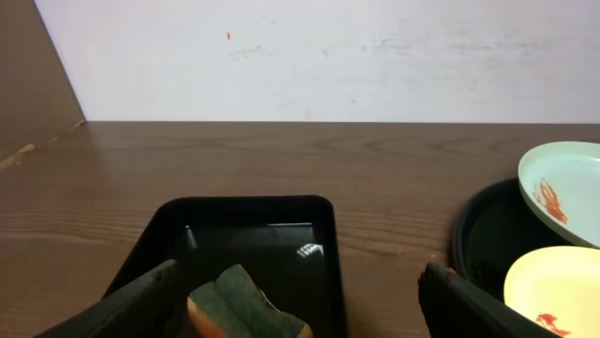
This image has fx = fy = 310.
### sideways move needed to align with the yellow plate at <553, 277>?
0.224 metres to the right.

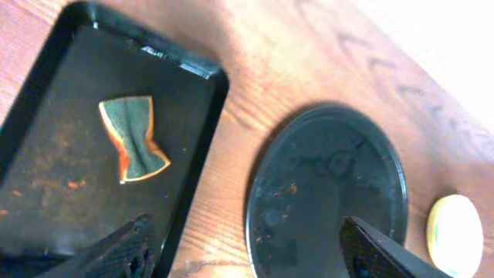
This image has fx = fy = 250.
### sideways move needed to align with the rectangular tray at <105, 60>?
0.167 metres to the left.

